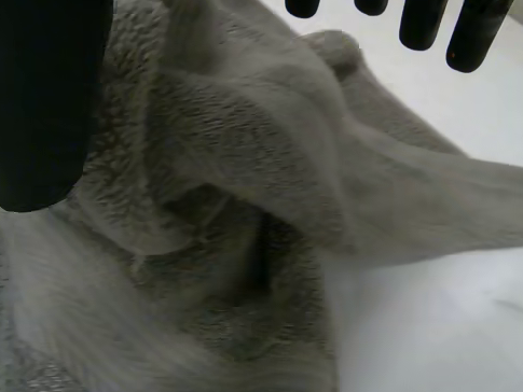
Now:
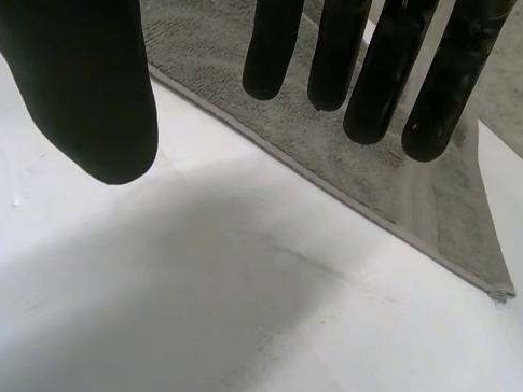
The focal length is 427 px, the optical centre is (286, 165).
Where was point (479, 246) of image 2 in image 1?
out of view
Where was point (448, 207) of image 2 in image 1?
out of view
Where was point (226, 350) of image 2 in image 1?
out of view
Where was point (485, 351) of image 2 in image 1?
out of view
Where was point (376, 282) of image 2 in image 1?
out of view
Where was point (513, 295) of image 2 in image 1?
out of view
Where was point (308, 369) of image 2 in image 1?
out of view
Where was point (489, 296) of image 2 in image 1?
out of view
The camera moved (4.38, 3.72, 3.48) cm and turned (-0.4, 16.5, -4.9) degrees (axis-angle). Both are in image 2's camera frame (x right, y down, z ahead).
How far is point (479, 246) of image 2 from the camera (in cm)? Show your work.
Same point in image 1: out of view, so can't triangulate
Depth by eye ≈ 33.7 cm
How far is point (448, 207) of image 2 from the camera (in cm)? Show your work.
Same point in image 1: out of view, so can't triangulate
Depth by eye ≈ 35.6 cm
